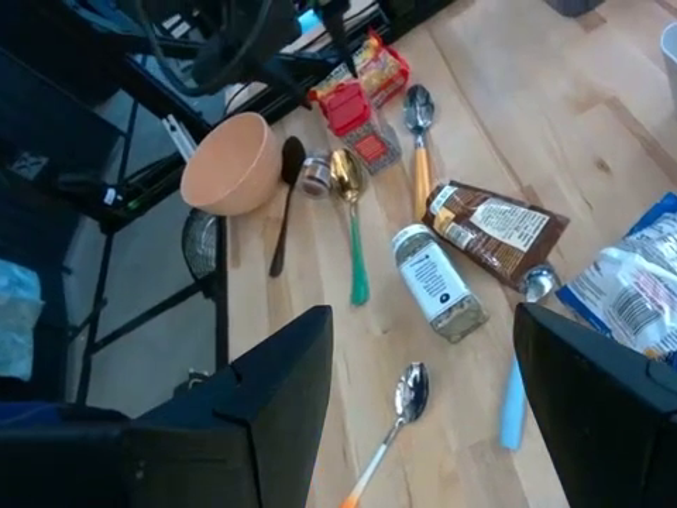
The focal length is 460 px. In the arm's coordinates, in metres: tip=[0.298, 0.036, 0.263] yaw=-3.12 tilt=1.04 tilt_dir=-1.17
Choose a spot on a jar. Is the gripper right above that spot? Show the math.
Jar: pixel (456, 315)
Where the gripper would land: (622, 465)
Offset right in the image ≈ -0.092 m
Offset up in the image ≈ 0.114 m
Image right, in the arm's axes = (cos(yaw), sin(yaw)) = (cos(-3.12), sin(-3.12)) = (-1.000, -0.022)
Image up, in the arm's axes = (-sin(yaw), cos(yaw)) = (0.022, -1.000)
Move = offset right × image right + offset up × image up = -0.092 × (-1.000, -0.022) + 0.114 × (0.022, -1.000) = (0.095, -0.112) m
Goal = tip + move = (0.298, 0.036) + (0.095, -0.112) = (0.393, -0.076) m
Distance to move = √(0.095² + (-0.112)²) = 0.147 m
Lined up (within 0.02 m)? 0.147 ≥ 0.02, so no
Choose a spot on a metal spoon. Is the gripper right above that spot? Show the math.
Metal spoon: pixel (412, 390)
Where the gripper would land: (622, 465)
Offset right in the image ≈ -0.144 m
Offset up in the image ≈ 0.065 m
Image right, in the arm's axes = (cos(yaw), sin(yaw)) = (cos(-3.12), sin(-3.12)) = (-1.000, -0.022)
Image up, in the arm's axes = (-sin(yaw), cos(yaw)) = (0.022, -1.000)
Move = offset right × image right + offset up × image up = -0.144 × (-1.000, -0.022) + 0.065 × (0.022, -1.000) = (0.145, -0.062) m
Goal = tip + move = (0.298, 0.036) + (0.145, -0.062) = (0.443, -0.026) m
Distance to move = √(0.145² + (-0.062)²) = 0.158 m
Lined up (within 0.02 m)? 0.158 ≥ 0.02, so no
